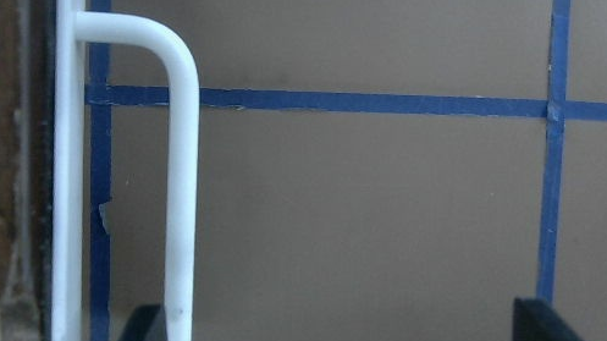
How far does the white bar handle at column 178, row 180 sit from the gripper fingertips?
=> Approximately 58mm.
